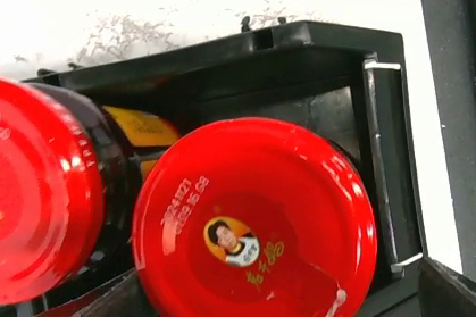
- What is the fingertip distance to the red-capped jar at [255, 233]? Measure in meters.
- 0.038 m
